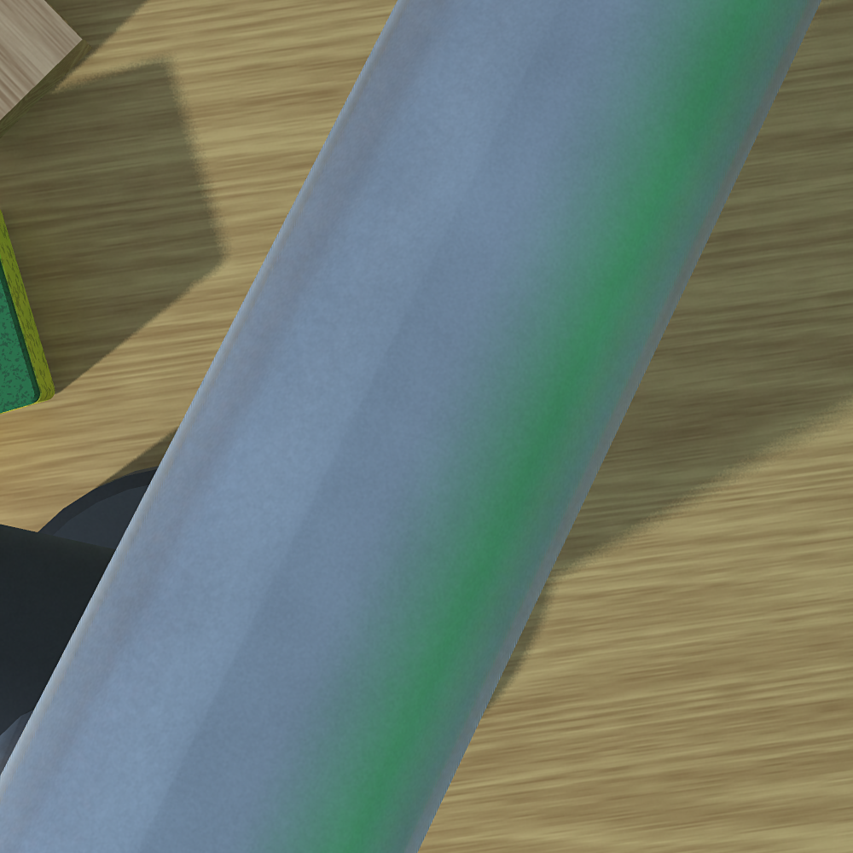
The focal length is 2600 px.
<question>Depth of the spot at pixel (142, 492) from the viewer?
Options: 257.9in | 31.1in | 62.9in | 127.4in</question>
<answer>31.1in</answer>
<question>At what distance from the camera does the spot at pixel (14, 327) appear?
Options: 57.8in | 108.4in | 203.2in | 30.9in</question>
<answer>30.9in</answer>
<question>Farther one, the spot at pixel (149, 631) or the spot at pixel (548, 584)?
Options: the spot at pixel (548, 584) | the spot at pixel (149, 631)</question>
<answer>the spot at pixel (548, 584)</answer>
